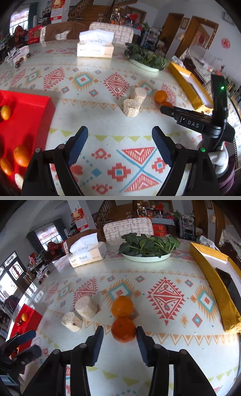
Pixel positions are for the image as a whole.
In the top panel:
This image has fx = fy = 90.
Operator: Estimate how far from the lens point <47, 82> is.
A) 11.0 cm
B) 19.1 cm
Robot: B
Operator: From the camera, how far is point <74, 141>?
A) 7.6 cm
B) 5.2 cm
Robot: A
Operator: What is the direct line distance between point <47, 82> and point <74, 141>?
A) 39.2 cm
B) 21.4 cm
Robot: B
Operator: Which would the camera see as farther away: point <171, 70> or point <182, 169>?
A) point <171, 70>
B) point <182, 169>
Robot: A
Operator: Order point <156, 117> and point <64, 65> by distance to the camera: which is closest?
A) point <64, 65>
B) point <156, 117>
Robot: B
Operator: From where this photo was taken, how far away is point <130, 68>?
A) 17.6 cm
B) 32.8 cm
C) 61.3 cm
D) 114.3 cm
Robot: B
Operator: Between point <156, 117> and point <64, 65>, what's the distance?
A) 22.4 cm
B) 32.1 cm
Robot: B
